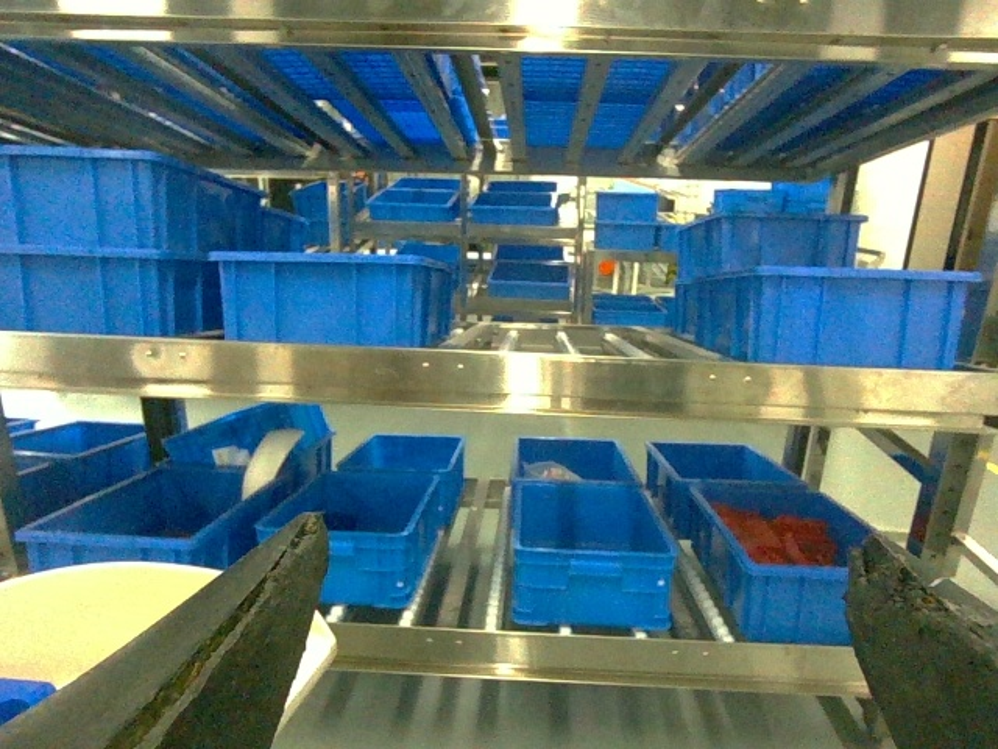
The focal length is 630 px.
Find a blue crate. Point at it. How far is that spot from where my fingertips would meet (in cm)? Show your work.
Where the fingertips would meet: at (565, 529), depth ≈ 10.1 cm
Blue crate: at (615, 584), depth ≈ 118.3 cm
Forward = object depth − fingertip depth = 118.3 − 10.1 = 108.2 cm
Right of the fingertips ≈ 19.1 cm
Down from the fingertips ≈ 35.1 cm
Distance = √(forward² + right² + down²) = √(108.2² + 19.1² + 35.1²) = 115.3 cm
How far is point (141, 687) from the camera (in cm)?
6.4
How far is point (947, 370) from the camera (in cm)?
100.9
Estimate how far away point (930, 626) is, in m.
0.079
